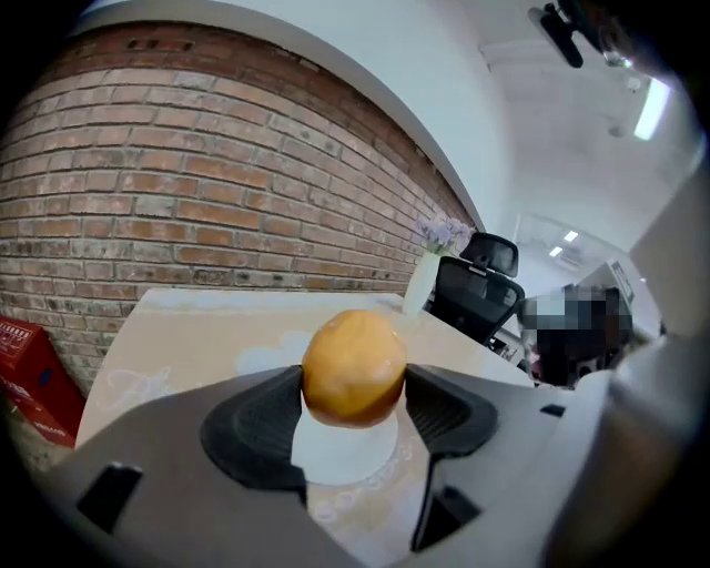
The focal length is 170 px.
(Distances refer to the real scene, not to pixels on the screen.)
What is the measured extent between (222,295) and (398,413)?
1.289 ft

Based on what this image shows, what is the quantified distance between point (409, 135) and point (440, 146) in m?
0.14

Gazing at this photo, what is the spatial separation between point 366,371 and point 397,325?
385 millimetres

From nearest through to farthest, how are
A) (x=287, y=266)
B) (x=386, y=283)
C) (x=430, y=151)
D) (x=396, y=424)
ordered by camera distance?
(x=396, y=424), (x=287, y=266), (x=430, y=151), (x=386, y=283)

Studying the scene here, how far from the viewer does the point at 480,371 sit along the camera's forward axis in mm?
320

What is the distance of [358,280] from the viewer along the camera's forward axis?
77.7 centimetres

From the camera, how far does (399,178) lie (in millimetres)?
678

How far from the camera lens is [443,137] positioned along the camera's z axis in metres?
0.55

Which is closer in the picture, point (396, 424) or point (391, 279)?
point (396, 424)

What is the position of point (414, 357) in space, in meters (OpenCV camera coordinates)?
(0.122, 0.152, 0.318)

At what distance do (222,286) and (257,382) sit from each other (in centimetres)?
51.7

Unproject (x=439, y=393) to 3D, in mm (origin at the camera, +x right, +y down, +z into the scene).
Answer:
(36, 46, 59)

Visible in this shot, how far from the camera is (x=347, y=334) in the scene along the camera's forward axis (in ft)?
0.29

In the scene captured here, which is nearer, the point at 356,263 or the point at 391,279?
the point at 356,263

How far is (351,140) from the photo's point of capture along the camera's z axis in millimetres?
481

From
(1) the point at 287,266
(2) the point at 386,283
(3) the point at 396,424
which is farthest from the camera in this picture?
(2) the point at 386,283

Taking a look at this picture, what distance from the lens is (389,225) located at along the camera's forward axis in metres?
0.76

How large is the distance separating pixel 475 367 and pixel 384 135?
0.84m

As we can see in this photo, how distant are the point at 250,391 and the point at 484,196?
1.66 metres

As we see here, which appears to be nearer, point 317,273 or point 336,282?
point 317,273

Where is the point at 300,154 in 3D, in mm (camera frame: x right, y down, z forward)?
(-165, -387, 416)

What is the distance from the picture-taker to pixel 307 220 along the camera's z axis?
521mm

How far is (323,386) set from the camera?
7.6 cm
